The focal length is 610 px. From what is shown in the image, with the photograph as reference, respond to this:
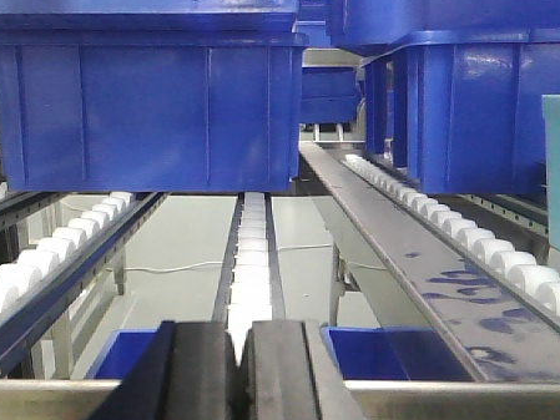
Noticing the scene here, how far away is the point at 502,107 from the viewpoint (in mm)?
638

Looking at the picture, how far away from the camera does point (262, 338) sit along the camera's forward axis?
0.338 feet

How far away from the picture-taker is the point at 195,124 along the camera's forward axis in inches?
25.02

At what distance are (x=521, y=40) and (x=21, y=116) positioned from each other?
50.4 cm

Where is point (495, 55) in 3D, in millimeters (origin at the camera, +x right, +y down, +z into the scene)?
(214, -155, 632)

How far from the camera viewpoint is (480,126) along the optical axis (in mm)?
635

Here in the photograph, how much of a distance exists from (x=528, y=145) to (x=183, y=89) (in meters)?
0.346

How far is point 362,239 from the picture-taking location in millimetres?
514

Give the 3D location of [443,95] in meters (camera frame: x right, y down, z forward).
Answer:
(0.165, -0.117, 0.642)

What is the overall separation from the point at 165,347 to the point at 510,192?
1.846ft

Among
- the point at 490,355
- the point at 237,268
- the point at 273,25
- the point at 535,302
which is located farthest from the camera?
the point at 273,25

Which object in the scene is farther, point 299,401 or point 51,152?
point 51,152

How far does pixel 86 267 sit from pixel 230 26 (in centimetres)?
24.8

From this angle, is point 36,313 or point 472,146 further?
point 472,146

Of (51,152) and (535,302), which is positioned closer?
(535,302)

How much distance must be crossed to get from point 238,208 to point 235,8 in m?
0.206

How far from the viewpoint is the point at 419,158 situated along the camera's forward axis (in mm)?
646

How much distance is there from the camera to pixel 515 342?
0.237 meters

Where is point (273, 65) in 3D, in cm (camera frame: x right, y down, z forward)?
(-0.6, -14.5, 61.1)

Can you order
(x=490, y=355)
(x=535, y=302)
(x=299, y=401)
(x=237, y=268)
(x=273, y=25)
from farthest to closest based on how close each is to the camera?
1. (x=273, y=25)
2. (x=237, y=268)
3. (x=535, y=302)
4. (x=490, y=355)
5. (x=299, y=401)

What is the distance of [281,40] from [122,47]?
16.6 centimetres

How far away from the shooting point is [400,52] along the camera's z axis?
61.6 cm

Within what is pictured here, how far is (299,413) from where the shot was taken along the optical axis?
0.281 feet
